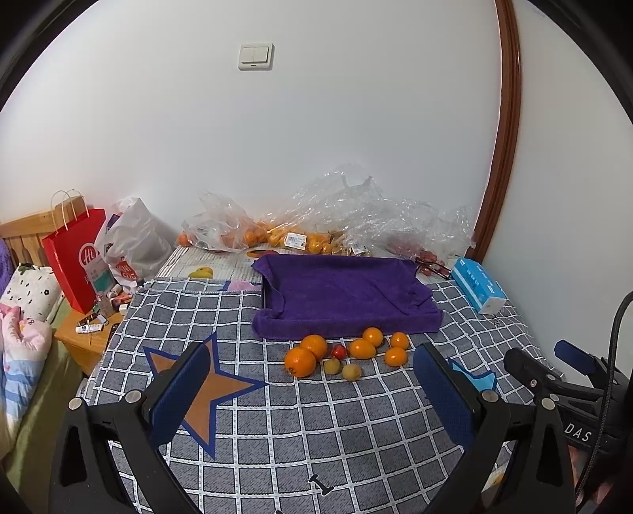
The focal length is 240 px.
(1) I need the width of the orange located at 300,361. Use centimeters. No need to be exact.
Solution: 4 centimeters or so.
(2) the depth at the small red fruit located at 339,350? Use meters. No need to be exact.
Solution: The small red fruit located at 339,350 sits about 0.35 meters away.
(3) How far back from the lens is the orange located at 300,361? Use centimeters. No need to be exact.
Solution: Roughly 31 centimeters.
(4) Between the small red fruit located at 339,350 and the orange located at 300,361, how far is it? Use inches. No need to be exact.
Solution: Around 3 inches, point to point.
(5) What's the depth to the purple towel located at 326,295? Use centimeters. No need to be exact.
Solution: I'd estimate 48 centimeters.
